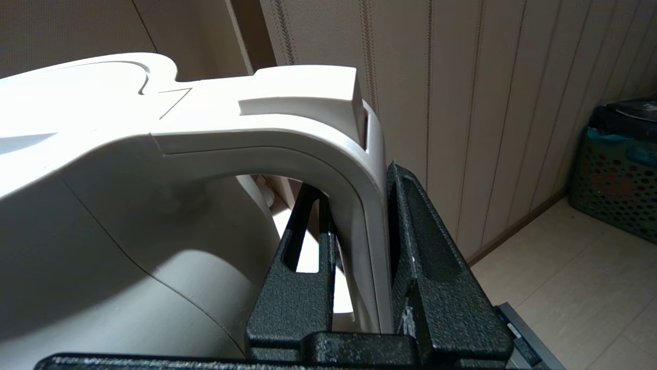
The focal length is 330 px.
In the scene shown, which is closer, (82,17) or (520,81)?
(82,17)

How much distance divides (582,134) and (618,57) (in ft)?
0.759

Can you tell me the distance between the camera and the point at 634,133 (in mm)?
824

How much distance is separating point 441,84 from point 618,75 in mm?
647

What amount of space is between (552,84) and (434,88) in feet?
1.230

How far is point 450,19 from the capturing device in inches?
19.52

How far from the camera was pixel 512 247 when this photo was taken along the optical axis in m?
1.107

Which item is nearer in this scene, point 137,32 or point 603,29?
point 137,32

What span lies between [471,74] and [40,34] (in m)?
0.594

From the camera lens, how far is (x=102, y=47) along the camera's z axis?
306 millimetres

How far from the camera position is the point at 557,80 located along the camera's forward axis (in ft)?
2.437

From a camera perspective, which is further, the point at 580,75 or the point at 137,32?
the point at 580,75

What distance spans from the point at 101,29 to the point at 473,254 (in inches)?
43.82

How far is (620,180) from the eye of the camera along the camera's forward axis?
92.8 centimetres

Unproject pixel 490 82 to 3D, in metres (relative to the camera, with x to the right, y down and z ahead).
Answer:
(0.308, -0.200, 0.633)

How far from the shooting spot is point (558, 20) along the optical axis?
62.5 centimetres

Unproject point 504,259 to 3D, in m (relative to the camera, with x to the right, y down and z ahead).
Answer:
(0.575, 0.238, 1.084)

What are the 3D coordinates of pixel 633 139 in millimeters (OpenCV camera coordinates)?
(776, -123, 838)

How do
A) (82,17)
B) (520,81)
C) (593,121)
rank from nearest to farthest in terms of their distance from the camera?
(82,17), (520,81), (593,121)

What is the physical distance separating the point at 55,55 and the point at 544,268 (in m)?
1.233

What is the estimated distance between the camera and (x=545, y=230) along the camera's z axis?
1131 mm

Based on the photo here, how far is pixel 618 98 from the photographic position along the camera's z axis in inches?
36.76

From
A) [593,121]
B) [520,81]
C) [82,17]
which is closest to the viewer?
[82,17]
